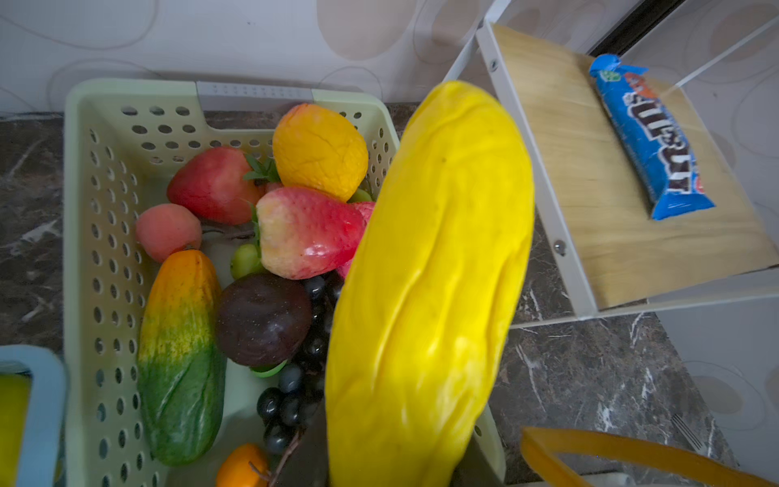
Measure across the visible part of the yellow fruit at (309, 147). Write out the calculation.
Actual span ≈ 7.1 cm
Endpoints: (273, 138), (367, 163)
Span in the image = √((367 - 273)² + (163 - 138)²) = 97 px
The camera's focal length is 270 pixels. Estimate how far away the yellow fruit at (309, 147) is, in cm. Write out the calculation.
Depth = focal length · actual span / span in the image = 270 · 7.1 / 97 = 19.8 cm
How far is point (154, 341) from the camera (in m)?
0.164
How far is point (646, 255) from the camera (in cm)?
17.5
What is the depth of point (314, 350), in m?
0.200
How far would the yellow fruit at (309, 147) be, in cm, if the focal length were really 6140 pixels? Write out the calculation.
Depth = focal length · actual span / span in the image = 6140 · 7.1 / 97 = 449.4 cm
